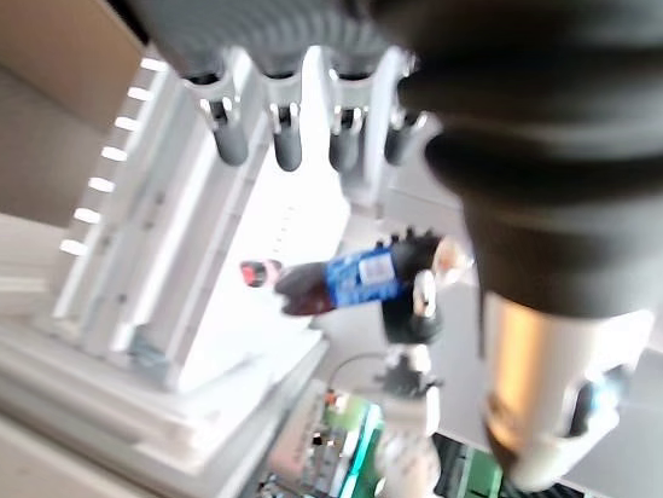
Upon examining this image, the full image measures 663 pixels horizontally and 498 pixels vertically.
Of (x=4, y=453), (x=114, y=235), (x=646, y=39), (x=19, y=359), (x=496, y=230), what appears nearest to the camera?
(x=646, y=39)

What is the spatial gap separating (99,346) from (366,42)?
0.272 m

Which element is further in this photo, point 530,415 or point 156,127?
point 156,127

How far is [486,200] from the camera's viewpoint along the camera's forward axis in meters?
0.065

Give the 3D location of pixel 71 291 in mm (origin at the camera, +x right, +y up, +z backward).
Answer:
(-189, -32, -273)

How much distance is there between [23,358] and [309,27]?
275 millimetres

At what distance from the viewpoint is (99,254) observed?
0.922 feet

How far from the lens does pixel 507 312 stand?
8.3 cm

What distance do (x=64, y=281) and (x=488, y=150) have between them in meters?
0.311

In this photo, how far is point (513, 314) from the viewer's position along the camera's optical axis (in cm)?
8.2

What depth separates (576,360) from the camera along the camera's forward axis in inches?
3.23

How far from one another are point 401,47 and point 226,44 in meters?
0.043

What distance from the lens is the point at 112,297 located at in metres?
0.273

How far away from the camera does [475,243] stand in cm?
7.9

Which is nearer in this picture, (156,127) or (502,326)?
(502,326)

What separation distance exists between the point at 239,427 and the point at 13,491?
0.127 metres

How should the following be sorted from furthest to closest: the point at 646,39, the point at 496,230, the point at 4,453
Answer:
the point at 4,453 > the point at 496,230 > the point at 646,39

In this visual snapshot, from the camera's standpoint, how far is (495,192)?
6.3 centimetres

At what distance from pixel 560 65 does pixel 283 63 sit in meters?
0.084

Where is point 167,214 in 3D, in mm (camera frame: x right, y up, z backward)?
(-121, 25, -280)

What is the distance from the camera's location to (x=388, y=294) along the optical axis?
0.338 meters

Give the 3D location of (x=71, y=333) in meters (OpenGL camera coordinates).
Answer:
(-0.184, -0.060, -0.264)
